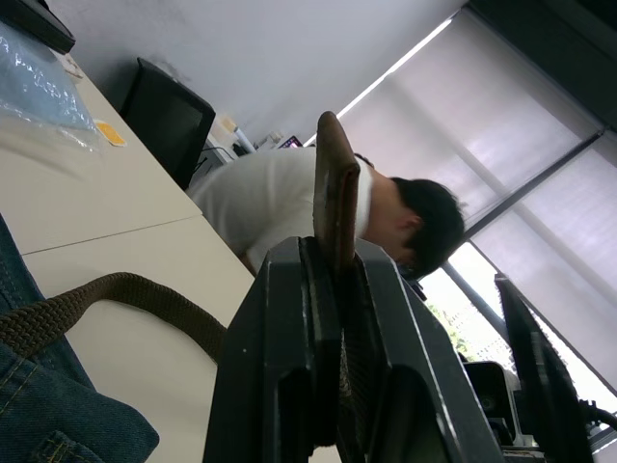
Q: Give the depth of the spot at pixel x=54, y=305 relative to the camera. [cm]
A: 25.5cm
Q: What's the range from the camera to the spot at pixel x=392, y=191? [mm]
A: 861mm
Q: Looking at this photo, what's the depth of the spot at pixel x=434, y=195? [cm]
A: 84.8cm
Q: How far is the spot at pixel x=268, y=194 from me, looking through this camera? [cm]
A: 83.8cm
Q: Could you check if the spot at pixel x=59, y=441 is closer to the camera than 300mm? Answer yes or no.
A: yes
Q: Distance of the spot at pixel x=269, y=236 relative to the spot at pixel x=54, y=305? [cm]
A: 58.5cm
